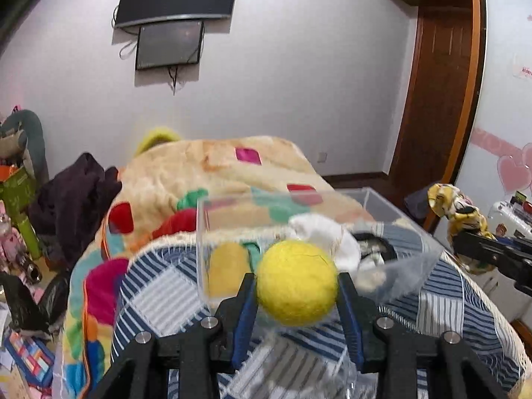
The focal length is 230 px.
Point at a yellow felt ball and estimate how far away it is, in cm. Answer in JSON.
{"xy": [297, 276], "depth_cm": 10.9}
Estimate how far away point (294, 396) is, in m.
0.149
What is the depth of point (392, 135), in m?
2.107
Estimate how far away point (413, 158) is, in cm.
194.3
